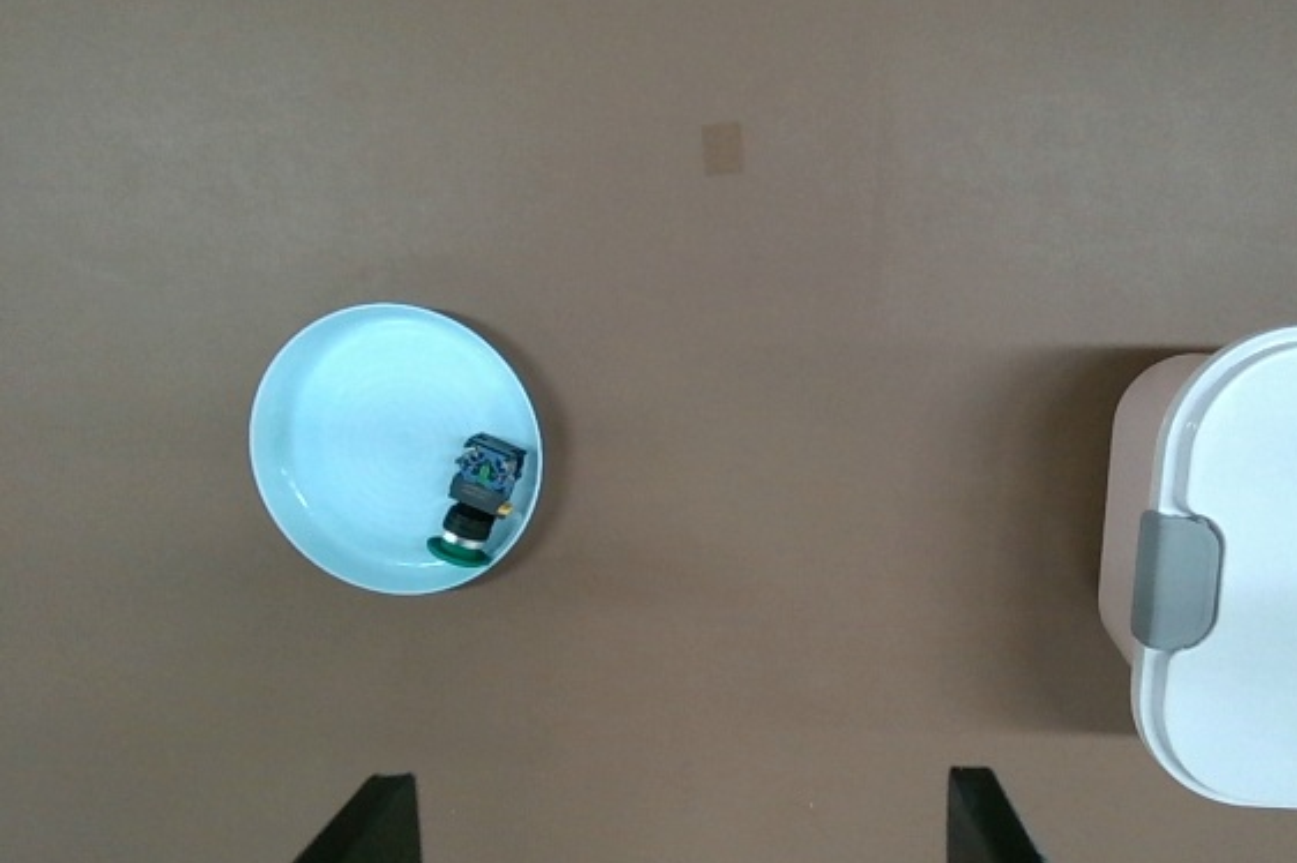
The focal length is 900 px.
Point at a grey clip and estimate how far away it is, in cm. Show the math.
Location: (1178, 578)
Endpoints: (1171, 652), (1183, 516)
Size in pixels = √((1183 − 1171)² + (652 − 516)²) = 137 px
Actual size ≈ 6.6 cm
Depth = focal length × actual size / size in pixels = 900 × 6.6 / 137 = 43.4 cm
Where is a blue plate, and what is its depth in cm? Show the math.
Location: (347, 464)
Endpoints: (288, 341), (503, 556)
Size in pixels = √((503 − 288)² + (556 − 341)²) = 304 px
Actual size ≈ 18.9 cm
Depth = focal length × actual size / size in pixels = 900 × 18.9 / 304 = 56.0 cm
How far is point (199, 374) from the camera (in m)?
0.576
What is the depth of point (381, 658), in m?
0.607
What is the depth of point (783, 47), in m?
0.526
